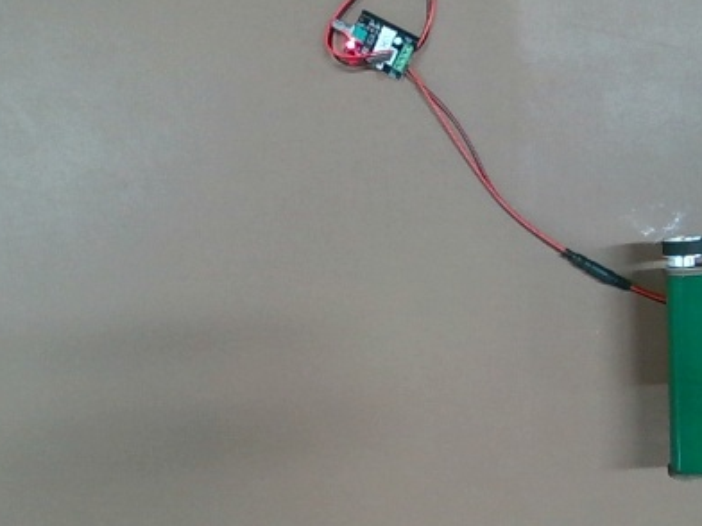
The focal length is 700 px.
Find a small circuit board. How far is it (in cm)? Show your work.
Location: (378, 36)
Opposite edges: (353, 30), (409, 59)
Size in pixels = √((409 - 353)² + (59 - 30)²) = 63 px
Real size ≈ 4.8 cm
Depth = focal length × real size / size in pixels = 700 × 4.8 / 63 = 53.3 cm
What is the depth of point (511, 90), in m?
0.540
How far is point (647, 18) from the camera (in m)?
0.529
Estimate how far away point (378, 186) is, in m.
0.555
